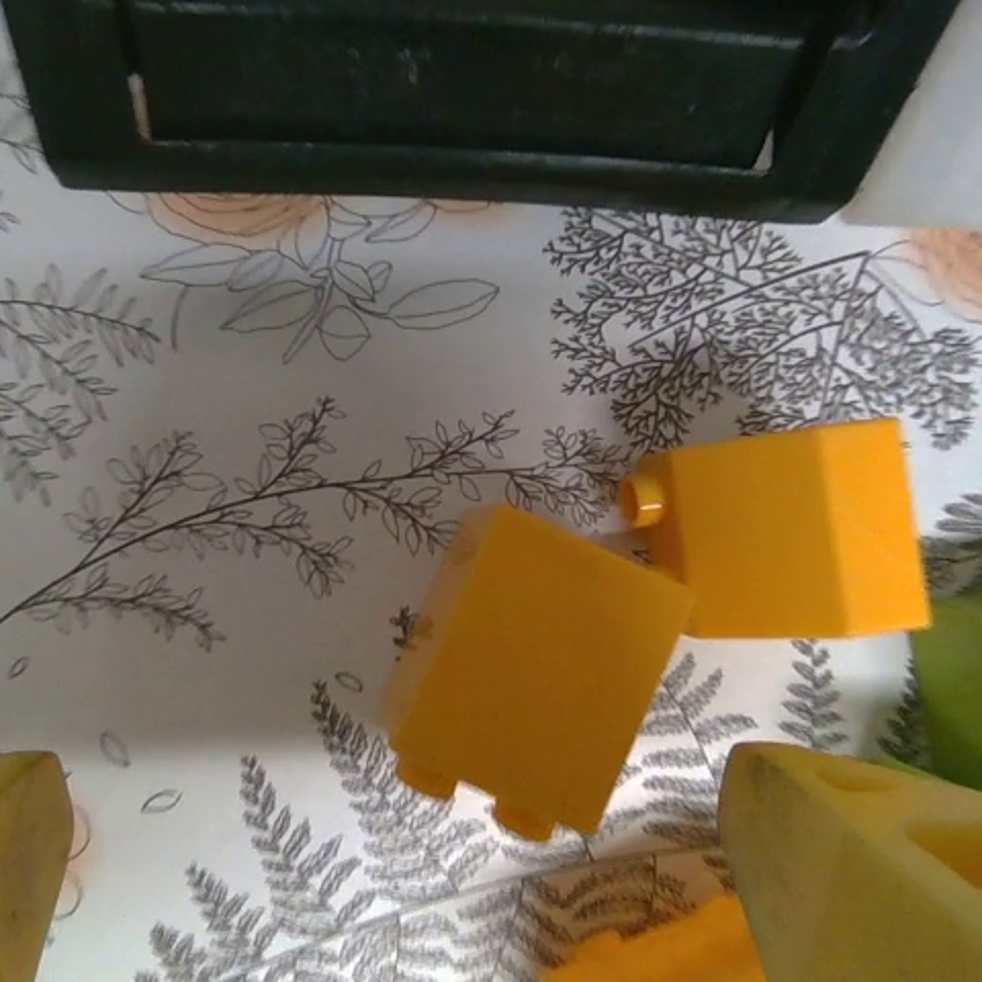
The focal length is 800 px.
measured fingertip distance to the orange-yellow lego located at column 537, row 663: 2.9 centimetres
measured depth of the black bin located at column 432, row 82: 10.8 centimetres
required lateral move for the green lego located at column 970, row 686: right
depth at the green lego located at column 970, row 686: 13.4 centimetres
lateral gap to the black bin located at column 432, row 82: right: 0.5 centimetres
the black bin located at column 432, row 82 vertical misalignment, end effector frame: up: 7.5 centimetres
